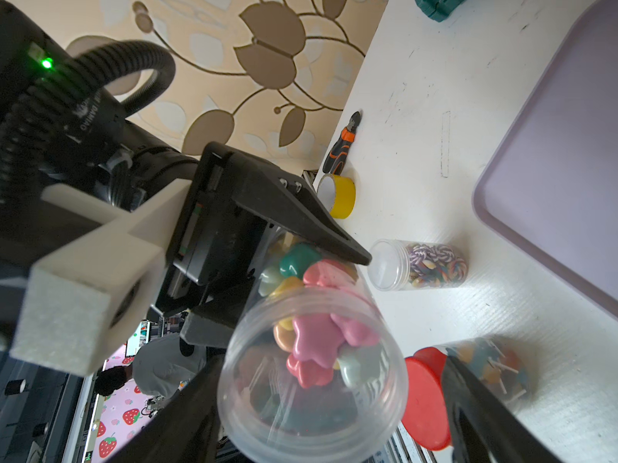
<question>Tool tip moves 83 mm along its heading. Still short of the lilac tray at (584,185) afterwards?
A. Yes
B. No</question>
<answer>A. Yes</answer>
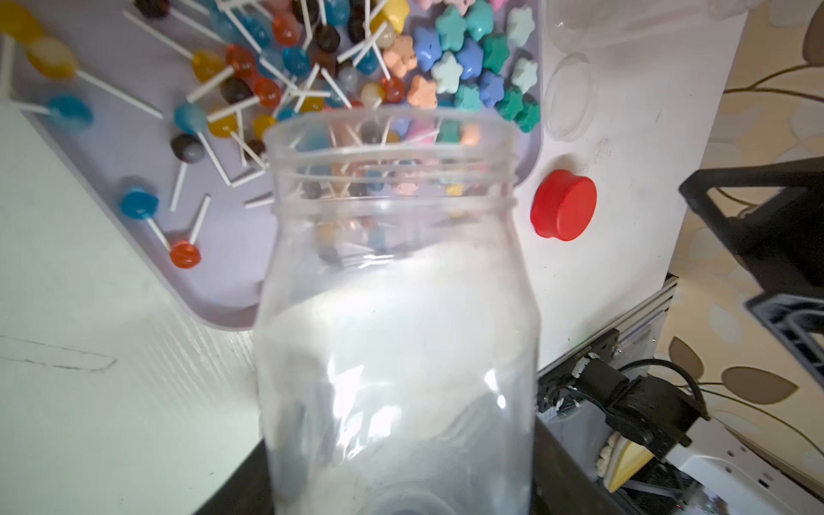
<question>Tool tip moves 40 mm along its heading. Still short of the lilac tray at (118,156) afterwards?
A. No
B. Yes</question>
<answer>B. Yes</answer>
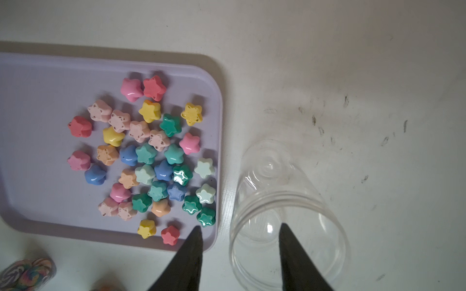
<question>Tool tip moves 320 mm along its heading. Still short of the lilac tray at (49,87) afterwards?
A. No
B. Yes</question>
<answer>A. No</answer>
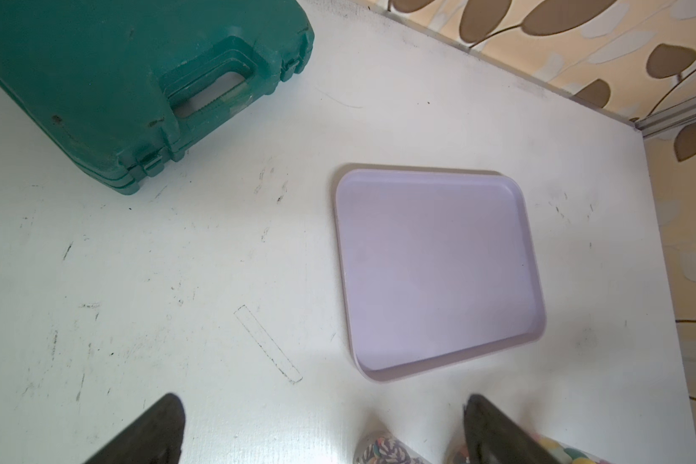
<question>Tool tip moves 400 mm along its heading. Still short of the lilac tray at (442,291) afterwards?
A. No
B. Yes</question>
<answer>A. No</answer>
